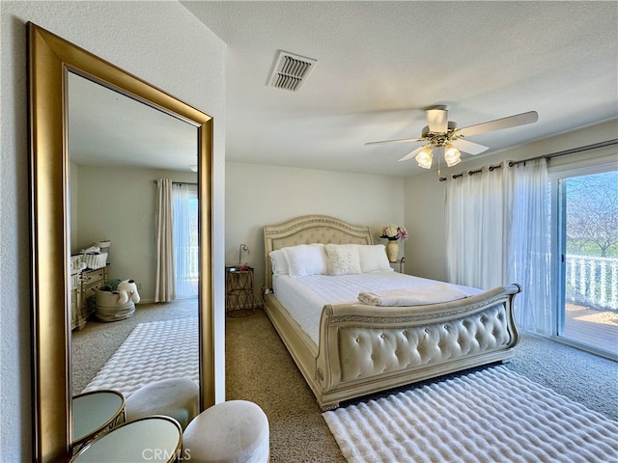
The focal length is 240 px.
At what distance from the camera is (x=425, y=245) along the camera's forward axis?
4.45m

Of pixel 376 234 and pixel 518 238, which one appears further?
pixel 376 234

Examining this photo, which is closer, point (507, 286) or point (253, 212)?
point (507, 286)

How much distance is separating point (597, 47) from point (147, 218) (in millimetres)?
2532

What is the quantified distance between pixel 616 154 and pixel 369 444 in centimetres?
335

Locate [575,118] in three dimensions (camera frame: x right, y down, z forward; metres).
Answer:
(2.50, -1.06, 2.27)

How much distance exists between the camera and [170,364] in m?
1.15

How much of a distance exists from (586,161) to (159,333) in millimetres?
3978

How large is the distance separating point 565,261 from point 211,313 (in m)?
3.68

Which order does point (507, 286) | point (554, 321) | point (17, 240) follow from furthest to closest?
point (554, 321)
point (507, 286)
point (17, 240)

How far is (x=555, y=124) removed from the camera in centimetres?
243

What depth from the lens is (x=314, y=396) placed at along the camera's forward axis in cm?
182

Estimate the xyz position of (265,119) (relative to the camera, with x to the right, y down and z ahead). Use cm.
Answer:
(-41, -106, 228)

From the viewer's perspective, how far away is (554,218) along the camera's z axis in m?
2.76

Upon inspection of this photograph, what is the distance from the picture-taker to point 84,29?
77cm

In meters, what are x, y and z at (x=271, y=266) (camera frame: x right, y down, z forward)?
(-0.57, 0.54, 3.71)

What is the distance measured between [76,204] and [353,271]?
3.21 m

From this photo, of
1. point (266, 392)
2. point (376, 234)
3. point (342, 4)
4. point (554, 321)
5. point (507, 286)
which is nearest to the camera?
point (342, 4)

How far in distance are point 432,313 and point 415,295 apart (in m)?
0.17

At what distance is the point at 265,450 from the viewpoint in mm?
1051

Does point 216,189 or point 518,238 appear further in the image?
point 518,238

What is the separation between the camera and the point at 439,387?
1921 mm

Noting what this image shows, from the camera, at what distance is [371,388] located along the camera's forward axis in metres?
1.74
